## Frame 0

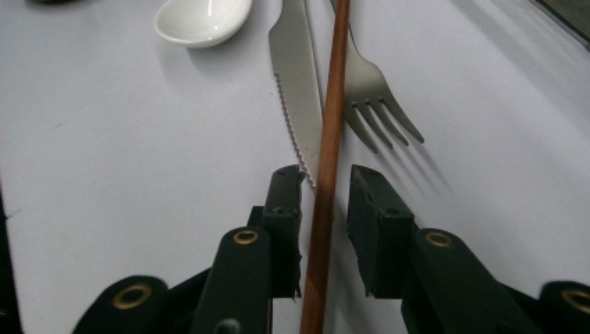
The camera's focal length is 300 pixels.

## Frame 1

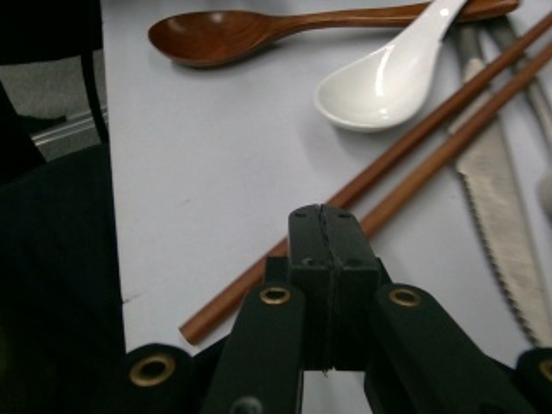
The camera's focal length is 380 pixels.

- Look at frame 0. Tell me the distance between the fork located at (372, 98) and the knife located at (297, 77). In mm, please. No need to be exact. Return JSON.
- {"value_mm": 36}
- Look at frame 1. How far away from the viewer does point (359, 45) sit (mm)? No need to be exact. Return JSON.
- {"value_mm": 194}
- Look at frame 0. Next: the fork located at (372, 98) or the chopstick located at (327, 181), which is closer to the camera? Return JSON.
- {"value": "chopstick"}
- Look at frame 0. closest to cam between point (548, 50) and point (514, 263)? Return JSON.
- {"value": "point (514, 263)"}
